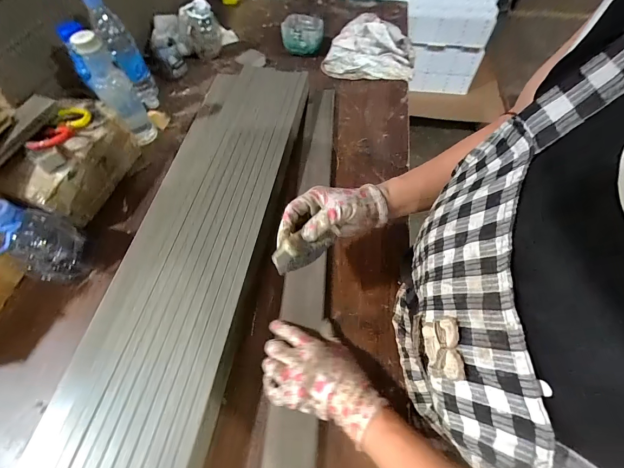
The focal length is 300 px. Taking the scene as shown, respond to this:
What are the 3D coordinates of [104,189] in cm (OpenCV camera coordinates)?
(-38.2, -8.2, 56.0)

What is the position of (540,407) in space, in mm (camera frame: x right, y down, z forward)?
(131, 99, 175)

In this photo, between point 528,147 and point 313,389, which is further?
point 313,389

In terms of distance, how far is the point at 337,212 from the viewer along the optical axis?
0.36 meters

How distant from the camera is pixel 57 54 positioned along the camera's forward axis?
0.65 m

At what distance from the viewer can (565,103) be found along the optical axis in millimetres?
199

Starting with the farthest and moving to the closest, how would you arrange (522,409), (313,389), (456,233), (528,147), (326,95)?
(326,95)
(313,389)
(456,233)
(528,147)
(522,409)

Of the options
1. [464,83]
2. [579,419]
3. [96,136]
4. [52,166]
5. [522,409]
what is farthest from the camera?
[464,83]

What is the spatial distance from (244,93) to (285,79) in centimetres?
11.3

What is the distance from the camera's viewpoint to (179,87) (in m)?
0.76

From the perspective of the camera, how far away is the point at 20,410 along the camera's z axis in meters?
0.40

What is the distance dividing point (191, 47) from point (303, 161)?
19.09 inches

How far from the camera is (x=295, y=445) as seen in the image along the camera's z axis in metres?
0.37

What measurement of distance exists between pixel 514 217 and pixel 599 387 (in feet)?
0.34

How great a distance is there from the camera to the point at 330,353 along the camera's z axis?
1.256 feet

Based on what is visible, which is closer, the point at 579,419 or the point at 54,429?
the point at 579,419

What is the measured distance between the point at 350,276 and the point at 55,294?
0.47 meters

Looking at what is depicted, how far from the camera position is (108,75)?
558 mm

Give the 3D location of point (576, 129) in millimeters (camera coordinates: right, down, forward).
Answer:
(165, -65, 191)

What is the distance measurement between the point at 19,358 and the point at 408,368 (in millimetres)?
539

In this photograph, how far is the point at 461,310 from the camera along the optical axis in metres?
0.23

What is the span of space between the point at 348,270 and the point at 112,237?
417 mm

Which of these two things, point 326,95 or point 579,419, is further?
point 326,95
